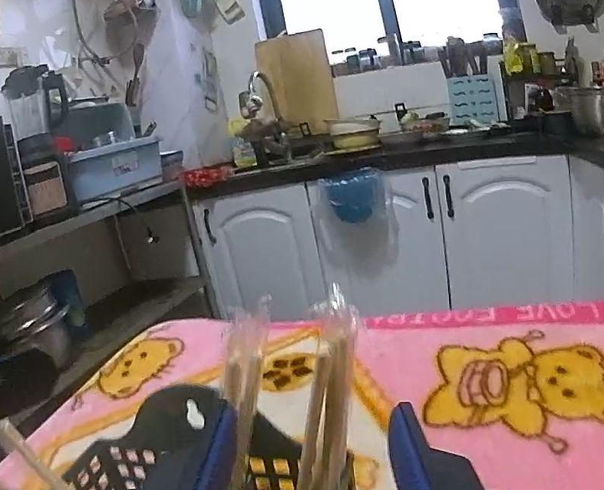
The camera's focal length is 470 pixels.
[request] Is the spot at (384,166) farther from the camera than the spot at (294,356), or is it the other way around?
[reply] The spot at (384,166) is the farther one.
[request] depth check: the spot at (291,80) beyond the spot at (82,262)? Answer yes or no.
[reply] yes
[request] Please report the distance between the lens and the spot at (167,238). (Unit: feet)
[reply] Looks like 5.5 ft.
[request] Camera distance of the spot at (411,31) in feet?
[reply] 6.1 ft or so.
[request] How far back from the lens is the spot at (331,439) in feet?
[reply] It's 0.7 ft away.
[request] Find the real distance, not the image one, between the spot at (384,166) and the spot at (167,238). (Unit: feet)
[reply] They're about 2.7 ft apart.
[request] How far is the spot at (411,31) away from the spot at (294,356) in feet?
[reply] I'd say 5.6 ft.
